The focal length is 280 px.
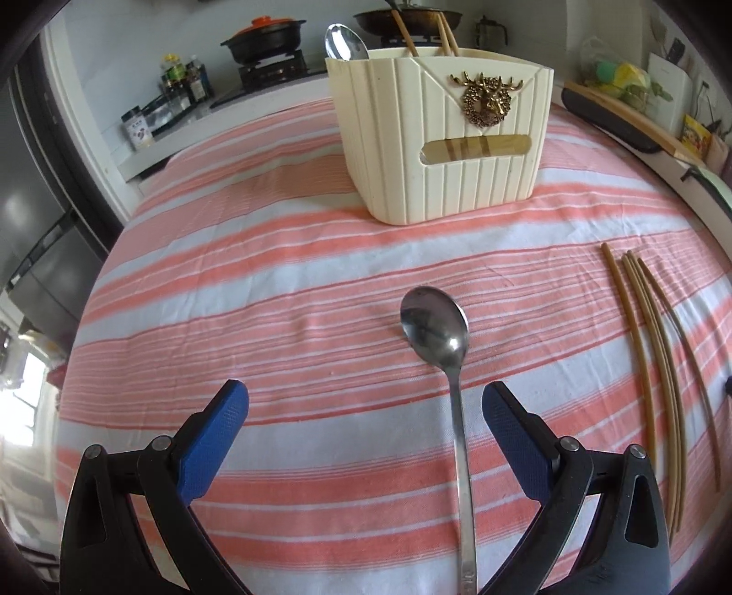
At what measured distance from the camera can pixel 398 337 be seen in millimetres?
156

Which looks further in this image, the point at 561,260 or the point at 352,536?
the point at 561,260

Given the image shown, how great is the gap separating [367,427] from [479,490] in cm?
6.4

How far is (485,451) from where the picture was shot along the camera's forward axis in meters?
0.113

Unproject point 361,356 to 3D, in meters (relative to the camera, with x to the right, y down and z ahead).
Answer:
(-0.001, 0.029, 0.152)

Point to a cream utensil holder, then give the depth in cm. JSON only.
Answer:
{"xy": [438, 137], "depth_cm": 15.3}

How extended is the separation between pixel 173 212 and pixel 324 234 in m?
0.231

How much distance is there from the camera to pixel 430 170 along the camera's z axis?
0.173 meters

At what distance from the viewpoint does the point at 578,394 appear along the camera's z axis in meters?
0.117

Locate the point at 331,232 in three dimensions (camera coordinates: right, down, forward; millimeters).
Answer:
(-24, -55, 212)

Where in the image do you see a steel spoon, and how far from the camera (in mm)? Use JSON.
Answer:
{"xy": [436, 333], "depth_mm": 139}

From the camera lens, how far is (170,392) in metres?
0.150

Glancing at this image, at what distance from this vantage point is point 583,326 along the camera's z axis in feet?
0.458

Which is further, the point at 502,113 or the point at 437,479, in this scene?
the point at 502,113

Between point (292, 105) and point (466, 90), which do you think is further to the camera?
point (292, 105)

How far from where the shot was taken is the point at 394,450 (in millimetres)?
121

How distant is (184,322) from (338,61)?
215 mm

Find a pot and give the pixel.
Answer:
[263,39]

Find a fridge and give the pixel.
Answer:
(36, 228)

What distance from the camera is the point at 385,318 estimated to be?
164 mm

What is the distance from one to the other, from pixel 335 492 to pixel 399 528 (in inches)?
1.40
